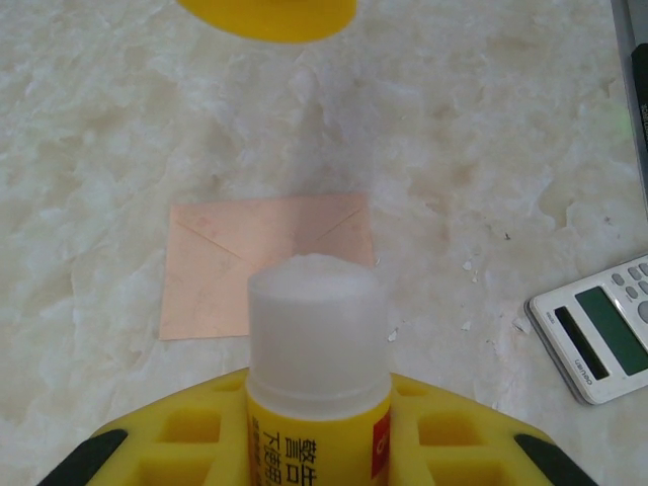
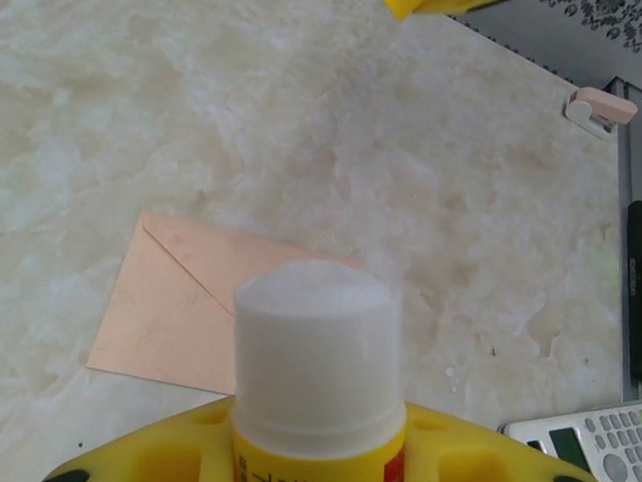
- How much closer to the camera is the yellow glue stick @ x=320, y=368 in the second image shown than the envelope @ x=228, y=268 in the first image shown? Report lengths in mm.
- 247mm
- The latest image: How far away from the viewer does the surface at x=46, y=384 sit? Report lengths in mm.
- 260mm
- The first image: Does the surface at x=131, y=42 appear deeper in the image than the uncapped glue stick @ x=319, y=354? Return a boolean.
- True
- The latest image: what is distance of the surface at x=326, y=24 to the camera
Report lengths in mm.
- 492mm
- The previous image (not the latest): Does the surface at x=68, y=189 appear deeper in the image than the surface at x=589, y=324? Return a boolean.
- True
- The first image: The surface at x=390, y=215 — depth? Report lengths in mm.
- 326mm
